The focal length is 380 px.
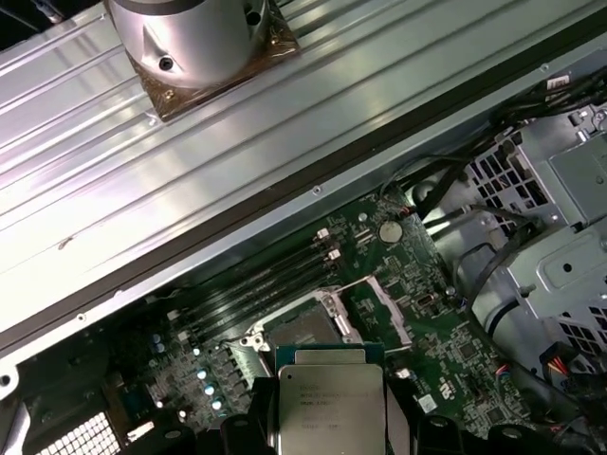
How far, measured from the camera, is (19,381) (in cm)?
19.3

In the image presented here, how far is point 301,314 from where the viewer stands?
0.33m

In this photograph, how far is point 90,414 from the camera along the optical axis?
281mm

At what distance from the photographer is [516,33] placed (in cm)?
37.5

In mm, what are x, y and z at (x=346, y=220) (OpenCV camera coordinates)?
(39, -11, 342)

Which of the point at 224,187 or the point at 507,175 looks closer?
the point at 507,175

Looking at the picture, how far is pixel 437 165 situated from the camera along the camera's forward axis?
14.05 inches

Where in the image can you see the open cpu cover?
[384,307]

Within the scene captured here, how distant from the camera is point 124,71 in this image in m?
0.39

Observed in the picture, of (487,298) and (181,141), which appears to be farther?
(181,141)

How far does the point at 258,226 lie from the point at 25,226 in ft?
1.05

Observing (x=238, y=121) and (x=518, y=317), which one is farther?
(x=238, y=121)

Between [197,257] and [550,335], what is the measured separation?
0.33 meters

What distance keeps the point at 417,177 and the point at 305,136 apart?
117 mm

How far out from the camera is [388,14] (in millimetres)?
384

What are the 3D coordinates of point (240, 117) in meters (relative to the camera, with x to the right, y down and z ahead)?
(-0.064, -0.118, 0.381)

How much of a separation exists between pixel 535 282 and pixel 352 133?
20.9 cm

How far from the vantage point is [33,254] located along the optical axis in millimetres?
375
